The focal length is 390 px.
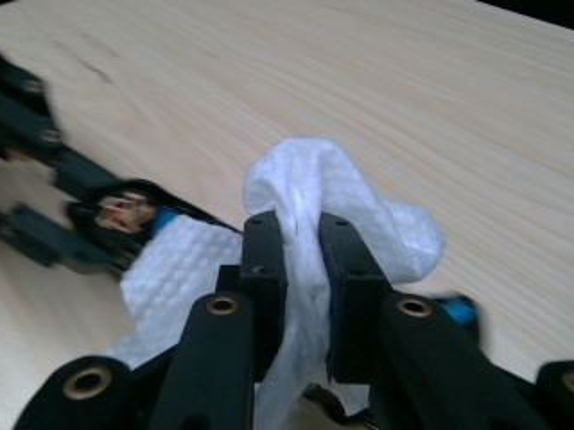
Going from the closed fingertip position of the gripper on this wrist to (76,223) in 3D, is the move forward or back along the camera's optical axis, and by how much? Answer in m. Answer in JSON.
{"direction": "forward", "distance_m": 0.029}

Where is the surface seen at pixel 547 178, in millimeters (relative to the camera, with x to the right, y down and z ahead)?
(153, -22, 242)

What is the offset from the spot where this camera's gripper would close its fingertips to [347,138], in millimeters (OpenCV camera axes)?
(39, -56, 144)

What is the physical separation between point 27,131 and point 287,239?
11.2 centimetres

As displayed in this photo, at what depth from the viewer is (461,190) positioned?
0.761 feet

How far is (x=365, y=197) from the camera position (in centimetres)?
10.6

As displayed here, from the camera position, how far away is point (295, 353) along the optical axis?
81mm

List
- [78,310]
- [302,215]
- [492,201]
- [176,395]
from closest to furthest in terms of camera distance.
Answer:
[176,395] → [302,215] → [78,310] → [492,201]

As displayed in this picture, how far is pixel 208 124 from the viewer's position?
10.29 inches

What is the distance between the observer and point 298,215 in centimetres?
9.8

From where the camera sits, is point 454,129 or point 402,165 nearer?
point 402,165

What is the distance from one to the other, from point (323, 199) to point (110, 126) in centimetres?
20.5

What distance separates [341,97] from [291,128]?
0.171 ft

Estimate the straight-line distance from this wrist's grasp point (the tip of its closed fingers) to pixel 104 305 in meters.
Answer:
0.110

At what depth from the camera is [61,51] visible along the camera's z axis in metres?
0.317

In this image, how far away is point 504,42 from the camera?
0.348 m

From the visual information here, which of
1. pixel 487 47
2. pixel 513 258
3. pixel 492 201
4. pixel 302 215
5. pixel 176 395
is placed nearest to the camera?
pixel 176 395

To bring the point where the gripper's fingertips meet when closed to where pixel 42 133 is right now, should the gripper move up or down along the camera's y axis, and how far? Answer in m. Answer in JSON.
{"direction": "up", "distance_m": 0.037}

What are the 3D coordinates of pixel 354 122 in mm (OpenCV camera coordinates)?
(45, -62, 268)

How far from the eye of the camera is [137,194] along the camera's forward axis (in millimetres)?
128

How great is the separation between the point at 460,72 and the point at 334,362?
0.303 m

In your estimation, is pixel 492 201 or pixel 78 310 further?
pixel 492 201

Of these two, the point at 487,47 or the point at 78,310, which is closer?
the point at 78,310

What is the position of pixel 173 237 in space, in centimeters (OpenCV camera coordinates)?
(-3.1, 0.6, 10.2)

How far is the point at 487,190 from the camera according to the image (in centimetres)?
23.3

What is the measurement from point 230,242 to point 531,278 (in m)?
0.164

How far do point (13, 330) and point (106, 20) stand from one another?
30.8 cm
